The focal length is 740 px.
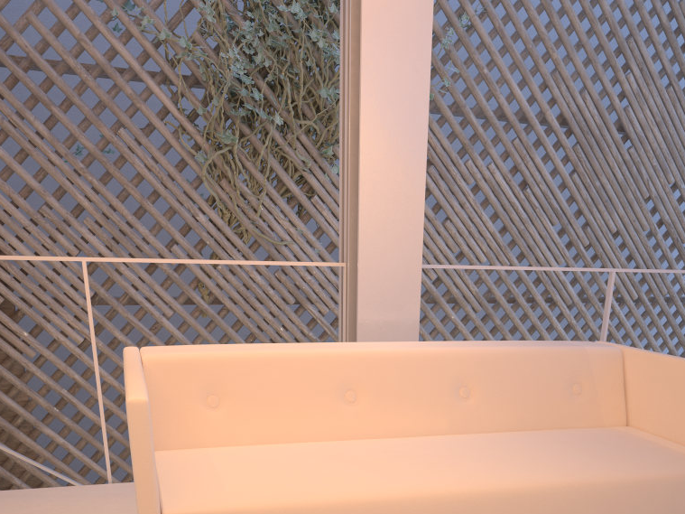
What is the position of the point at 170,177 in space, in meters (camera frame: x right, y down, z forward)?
(-0.66, -0.27, 3.22)

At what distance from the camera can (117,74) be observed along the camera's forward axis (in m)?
3.10

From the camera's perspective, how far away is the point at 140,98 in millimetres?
3128

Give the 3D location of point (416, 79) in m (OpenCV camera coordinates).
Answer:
(0.15, -0.33, 1.77)

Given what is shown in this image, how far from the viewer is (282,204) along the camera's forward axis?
10.9 feet

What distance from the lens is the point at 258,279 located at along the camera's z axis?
129 inches

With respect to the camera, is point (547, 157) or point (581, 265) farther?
point (581, 265)

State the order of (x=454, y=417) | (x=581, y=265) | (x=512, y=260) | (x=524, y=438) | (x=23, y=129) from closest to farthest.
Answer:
(x=524, y=438) → (x=454, y=417) → (x=23, y=129) → (x=512, y=260) → (x=581, y=265)

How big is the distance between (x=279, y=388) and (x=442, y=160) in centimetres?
242

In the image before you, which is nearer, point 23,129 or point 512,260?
point 23,129

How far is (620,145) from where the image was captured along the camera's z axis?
3939 millimetres

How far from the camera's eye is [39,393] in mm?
3017

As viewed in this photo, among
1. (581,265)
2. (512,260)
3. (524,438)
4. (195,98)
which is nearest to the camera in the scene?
(524,438)

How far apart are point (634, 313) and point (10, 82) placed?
9.71ft

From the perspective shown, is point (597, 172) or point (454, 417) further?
point (597, 172)

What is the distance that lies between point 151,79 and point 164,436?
2.13 meters

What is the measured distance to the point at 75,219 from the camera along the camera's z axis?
9.95 ft

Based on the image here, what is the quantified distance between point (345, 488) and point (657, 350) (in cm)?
355

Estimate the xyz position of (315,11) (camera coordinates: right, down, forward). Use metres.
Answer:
(-0.09, -0.84, 3.35)

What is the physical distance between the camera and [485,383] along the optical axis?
1411mm

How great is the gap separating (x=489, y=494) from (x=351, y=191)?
931 mm

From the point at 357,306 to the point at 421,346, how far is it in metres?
0.34

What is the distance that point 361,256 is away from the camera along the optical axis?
1.75 m
